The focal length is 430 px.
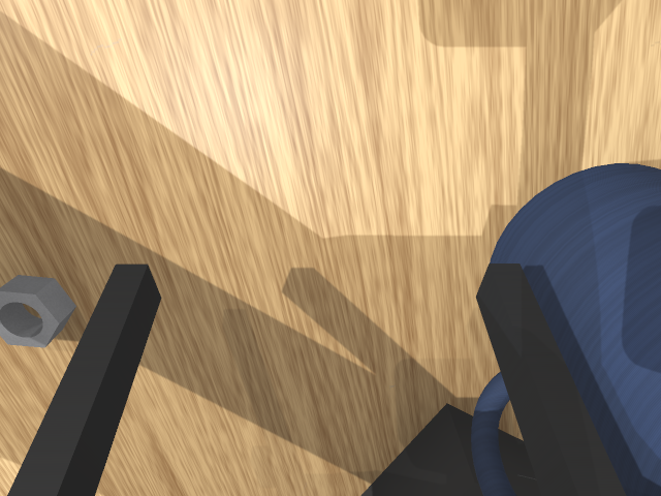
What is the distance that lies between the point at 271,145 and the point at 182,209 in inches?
1.73

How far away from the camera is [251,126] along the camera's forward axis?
15.6 centimetres

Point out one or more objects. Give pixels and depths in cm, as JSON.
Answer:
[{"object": "nut", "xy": [40, 299], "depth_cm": 17.0}]

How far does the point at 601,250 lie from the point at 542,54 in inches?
2.80

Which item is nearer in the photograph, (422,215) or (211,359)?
(422,215)

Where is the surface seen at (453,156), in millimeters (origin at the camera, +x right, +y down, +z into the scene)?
(46, -34, 162)

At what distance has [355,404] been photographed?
8.29 inches

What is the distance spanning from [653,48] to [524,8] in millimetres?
48

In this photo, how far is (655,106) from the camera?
0.155 metres

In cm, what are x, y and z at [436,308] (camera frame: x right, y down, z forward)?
(4.7, 2.7, 18.9)

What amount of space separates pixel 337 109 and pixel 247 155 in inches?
1.47

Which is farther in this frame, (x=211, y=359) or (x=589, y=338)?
(x=211, y=359)

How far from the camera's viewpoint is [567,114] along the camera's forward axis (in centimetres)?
15.6

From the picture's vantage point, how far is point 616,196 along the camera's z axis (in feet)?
0.456

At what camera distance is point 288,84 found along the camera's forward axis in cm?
15.1

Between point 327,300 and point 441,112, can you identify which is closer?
point 441,112

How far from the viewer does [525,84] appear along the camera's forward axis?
151 millimetres

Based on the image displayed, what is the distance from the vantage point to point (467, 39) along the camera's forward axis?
0.145 metres
